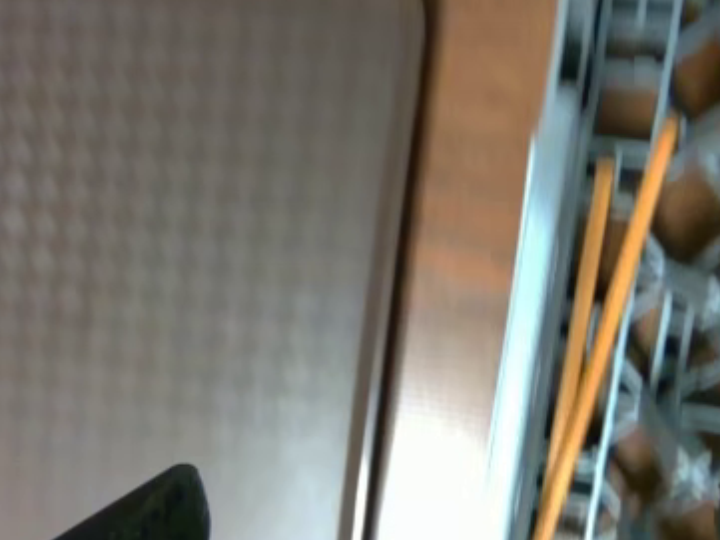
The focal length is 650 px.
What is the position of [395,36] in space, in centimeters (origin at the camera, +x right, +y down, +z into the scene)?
(1.7, -10.3, 28.8)

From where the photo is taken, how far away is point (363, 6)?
29.1 centimetres

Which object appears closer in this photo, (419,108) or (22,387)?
(419,108)

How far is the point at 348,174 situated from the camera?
0.299 m

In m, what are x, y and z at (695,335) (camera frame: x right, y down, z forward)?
(0.138, 0.027, 0.250)

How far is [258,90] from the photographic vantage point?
310 mm

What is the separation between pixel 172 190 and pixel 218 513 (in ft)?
0.526

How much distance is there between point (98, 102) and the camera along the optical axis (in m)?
0.335

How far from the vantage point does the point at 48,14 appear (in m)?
0.339

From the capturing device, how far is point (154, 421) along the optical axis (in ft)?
1.112

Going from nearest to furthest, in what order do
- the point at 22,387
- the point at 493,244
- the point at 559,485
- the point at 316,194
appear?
the point at 559,485 < the point at 493,244 < the point at 316,194 < the point at 22,387

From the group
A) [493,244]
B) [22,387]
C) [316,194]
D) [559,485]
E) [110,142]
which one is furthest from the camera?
[22,387]

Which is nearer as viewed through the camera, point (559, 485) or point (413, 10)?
point (559, 485)

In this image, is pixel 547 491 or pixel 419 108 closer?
pixel 547 491

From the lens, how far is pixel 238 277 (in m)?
0.320

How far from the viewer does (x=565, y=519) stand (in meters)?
0.275

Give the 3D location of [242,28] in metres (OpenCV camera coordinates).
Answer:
(-0.053, -0.111, 0.310)

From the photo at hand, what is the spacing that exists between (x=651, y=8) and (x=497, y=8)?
64 millimetres

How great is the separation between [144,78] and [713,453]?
310 mm

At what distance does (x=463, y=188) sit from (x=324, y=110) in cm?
7.3

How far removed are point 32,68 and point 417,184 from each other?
0.202 meters

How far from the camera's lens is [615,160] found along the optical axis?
0.828 feet

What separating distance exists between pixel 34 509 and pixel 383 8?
0.312 m
